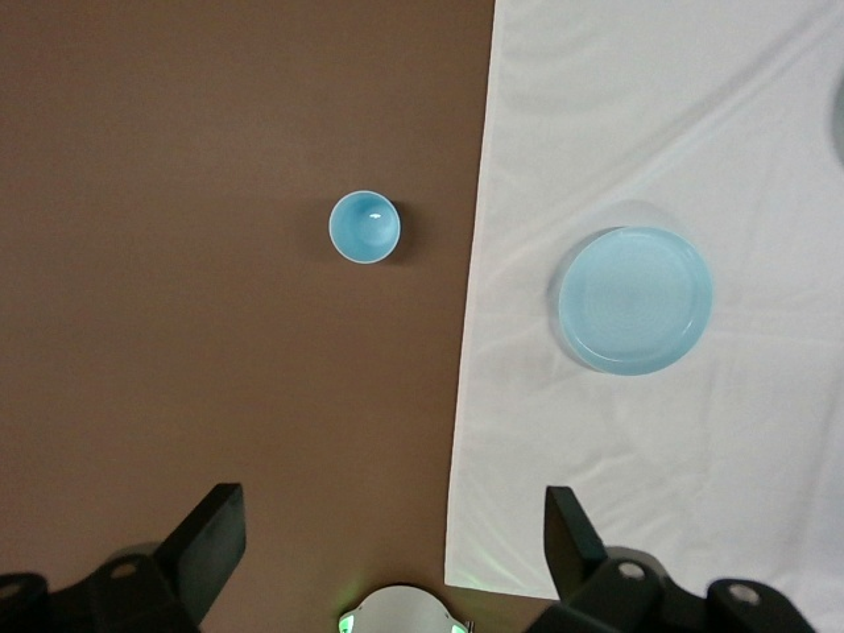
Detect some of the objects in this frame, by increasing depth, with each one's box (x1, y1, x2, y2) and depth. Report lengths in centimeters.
1. white cloth: [446, 0, 844, 632], 57.9 cm
2. light blue cup: [328, 190, 401, 264], 61.6 cm
3. light blue plate: [559, 227, 712, 376], 62.1 cm

